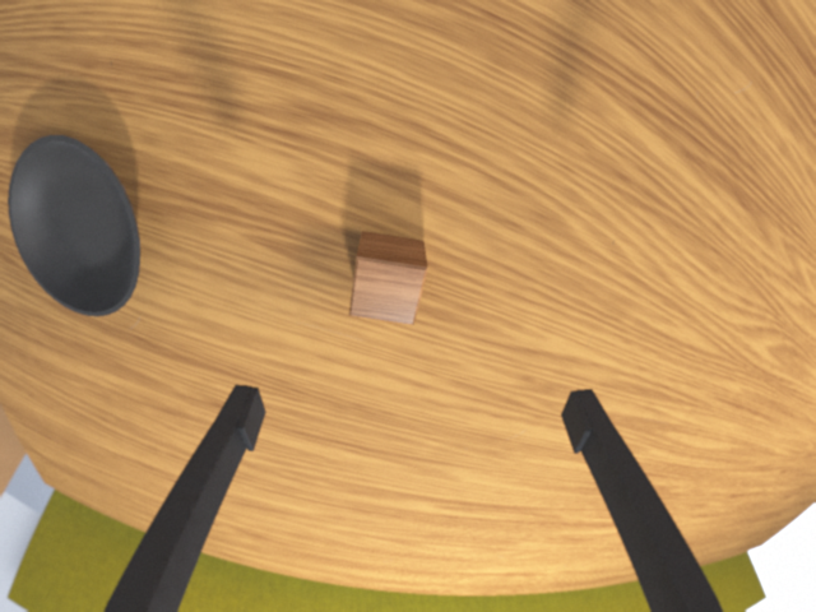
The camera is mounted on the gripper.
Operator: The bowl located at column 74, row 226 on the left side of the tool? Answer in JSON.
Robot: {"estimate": true}
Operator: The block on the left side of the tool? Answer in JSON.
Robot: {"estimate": true}
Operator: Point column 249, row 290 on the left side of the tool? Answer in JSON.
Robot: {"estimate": true}
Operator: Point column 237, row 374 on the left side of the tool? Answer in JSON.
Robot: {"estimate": true}
